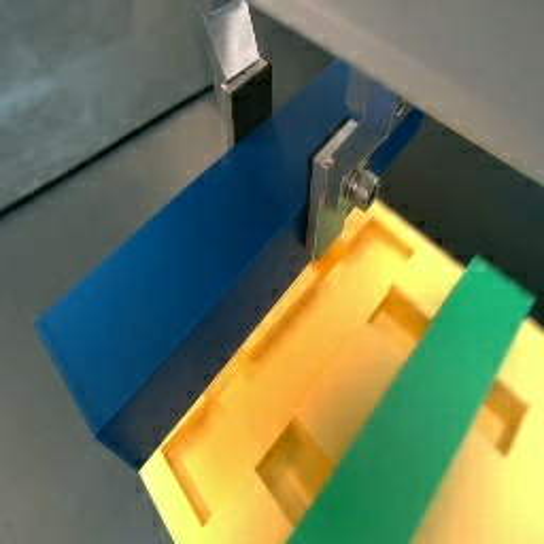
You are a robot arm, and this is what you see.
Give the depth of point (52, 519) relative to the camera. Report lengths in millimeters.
The depth is 217mm.

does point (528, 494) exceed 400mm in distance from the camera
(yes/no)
no

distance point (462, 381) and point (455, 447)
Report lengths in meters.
Around 0.028m, point to point.

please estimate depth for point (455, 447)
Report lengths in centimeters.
15.8cm.

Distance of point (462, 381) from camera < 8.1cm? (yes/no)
no

